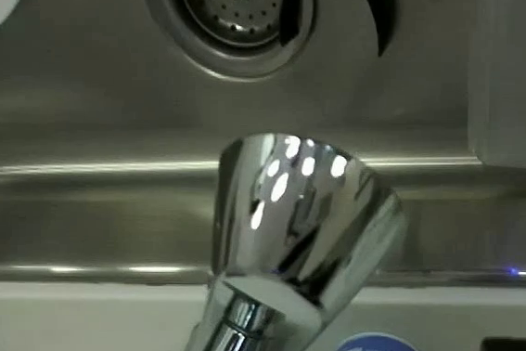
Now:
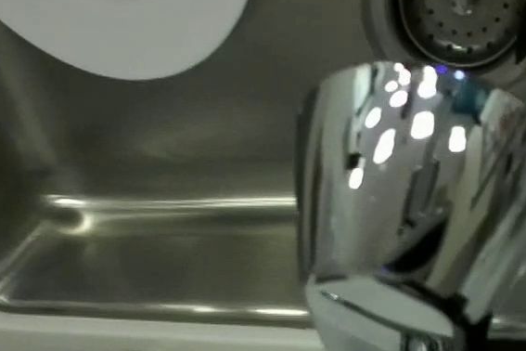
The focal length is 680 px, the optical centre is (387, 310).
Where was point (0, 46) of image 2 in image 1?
out of view
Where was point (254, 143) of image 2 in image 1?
[56, 113]
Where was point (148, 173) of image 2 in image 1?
out of view
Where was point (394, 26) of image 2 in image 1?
[176, 7]
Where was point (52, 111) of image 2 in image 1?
out of view
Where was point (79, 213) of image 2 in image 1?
out of view
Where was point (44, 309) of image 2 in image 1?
out of view
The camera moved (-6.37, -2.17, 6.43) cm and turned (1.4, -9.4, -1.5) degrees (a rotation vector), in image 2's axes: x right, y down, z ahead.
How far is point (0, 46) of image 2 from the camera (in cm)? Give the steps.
Match in image 1: out of view, so can't triangulate
Depth by eye ≈ 47.4 cm
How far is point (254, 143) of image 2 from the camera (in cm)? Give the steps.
Match in image 1: (56, 113)
Lens distortion: small
Without the rotation = (56, 113) rotated by (-1.4, 9.4, 1.5) degrees = (191, 136)
Parallax in x = 191 - 254 = -63 px
Pixels from centre = 191 - 387 = -196 px
Depth = (focal length * move right - pixels from centre * move ahead) / parallax = (680 * (-6.37) - (-196) * 6.43) / (-63) = (-4331.6 - (-1260.28)) / (-63) = -3071.32 / (-63) = 48.8 cm
